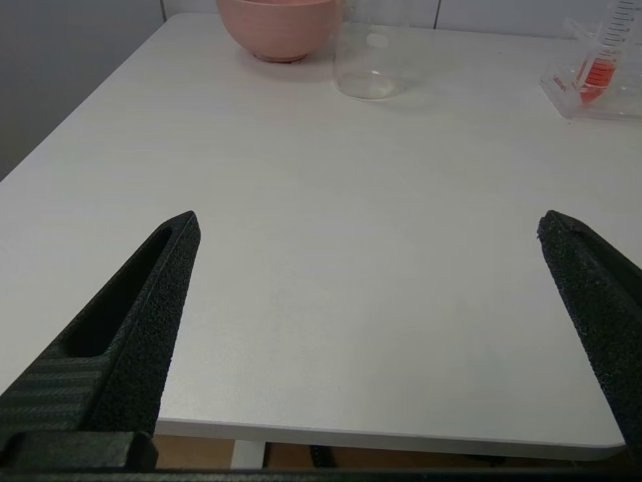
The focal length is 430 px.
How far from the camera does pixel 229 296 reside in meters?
0.27

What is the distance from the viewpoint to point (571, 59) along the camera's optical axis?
488 millimetres

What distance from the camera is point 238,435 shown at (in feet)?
0.71

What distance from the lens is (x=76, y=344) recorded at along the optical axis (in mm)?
79

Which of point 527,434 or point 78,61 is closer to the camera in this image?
point 527,434

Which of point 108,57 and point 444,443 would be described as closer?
point 444,443

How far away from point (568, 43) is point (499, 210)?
417mm

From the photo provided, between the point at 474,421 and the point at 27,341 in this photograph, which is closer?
the point at 474,421

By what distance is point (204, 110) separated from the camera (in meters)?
0.43

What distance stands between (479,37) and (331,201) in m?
0.41

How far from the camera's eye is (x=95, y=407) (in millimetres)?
68

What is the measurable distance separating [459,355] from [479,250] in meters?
0.09

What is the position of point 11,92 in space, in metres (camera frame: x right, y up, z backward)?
(-0.540, 0.260, -0.764)

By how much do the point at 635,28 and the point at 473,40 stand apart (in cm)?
20.8

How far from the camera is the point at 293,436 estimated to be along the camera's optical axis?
0.700 ft

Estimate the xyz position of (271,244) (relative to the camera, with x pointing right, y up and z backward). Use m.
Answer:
(-0.034, -0.002, -0.300)

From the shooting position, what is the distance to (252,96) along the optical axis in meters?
0.45

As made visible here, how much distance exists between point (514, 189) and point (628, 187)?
0.10m

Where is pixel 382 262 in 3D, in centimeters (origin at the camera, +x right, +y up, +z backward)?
(4.1, -1.5, -28.9)

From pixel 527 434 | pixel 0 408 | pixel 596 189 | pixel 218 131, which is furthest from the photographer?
pixel 218 131

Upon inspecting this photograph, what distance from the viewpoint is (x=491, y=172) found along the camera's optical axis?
0.37 metres

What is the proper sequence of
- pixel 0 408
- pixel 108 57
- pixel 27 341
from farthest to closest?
pixel 108 57 → pixel 27 341 → pixel 0 408

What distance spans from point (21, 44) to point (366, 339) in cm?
77.2
